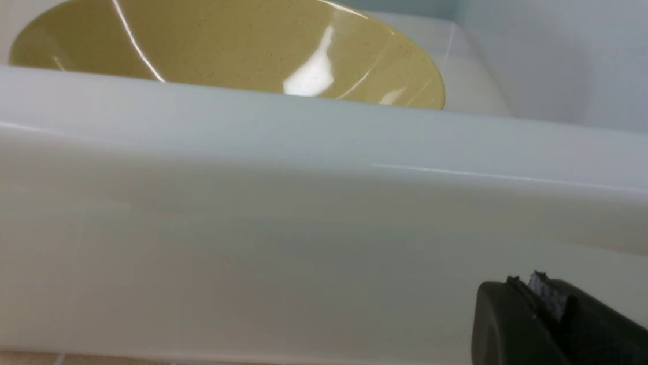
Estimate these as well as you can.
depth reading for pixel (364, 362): 242 millimetres
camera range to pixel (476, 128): 141 millimetres
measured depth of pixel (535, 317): 97 millimetres
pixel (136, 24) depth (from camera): 339 millimetres
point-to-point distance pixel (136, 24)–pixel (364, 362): 252 millimetres
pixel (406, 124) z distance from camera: 139 millimetres
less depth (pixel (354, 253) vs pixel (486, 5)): Pixel (354, 253)
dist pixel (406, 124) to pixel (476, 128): 19 millimetres
